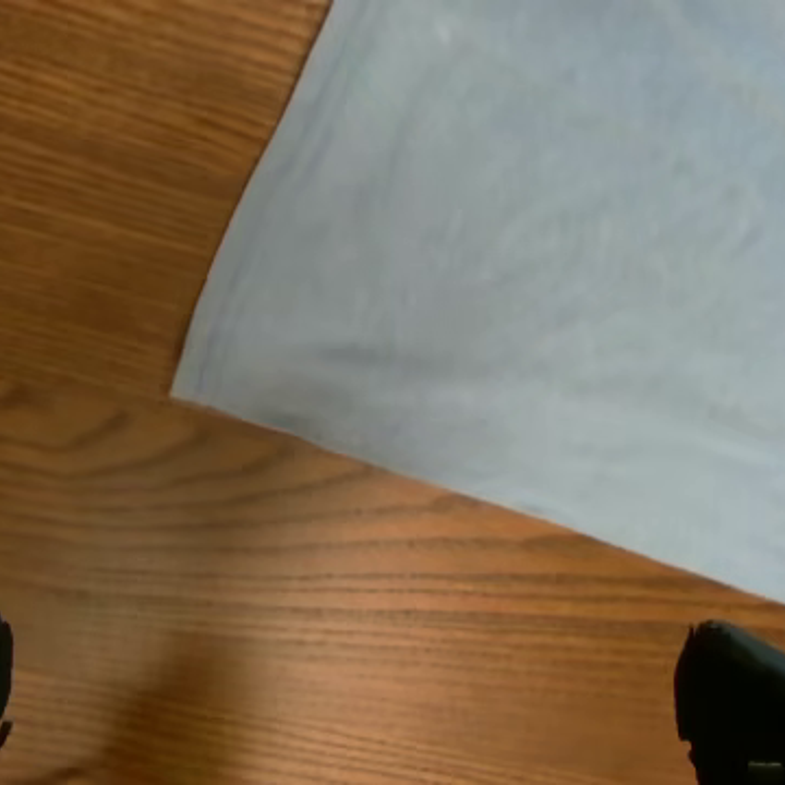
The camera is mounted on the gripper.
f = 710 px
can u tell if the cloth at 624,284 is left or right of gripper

right

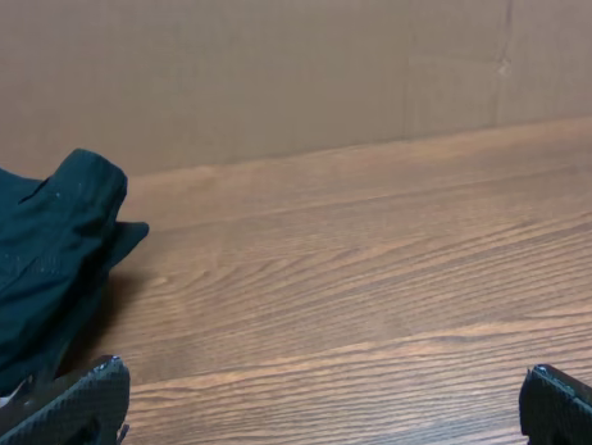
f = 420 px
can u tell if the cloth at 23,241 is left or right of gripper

left

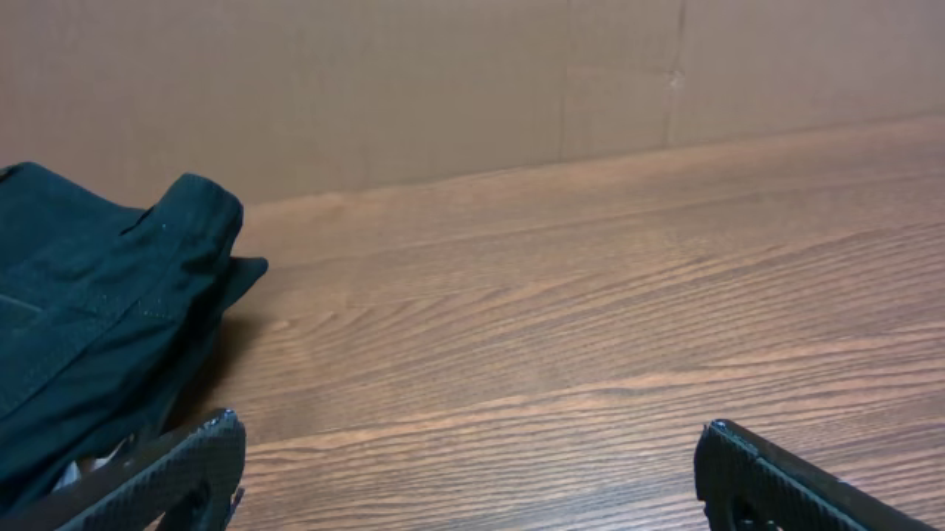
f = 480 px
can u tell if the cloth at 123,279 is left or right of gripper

left

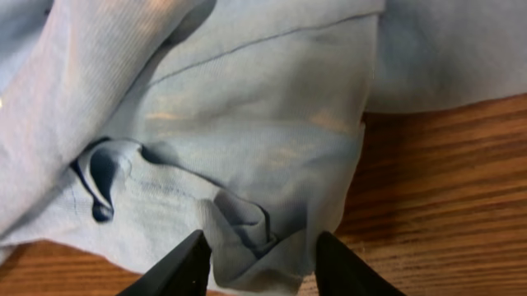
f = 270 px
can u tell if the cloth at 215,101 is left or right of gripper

left

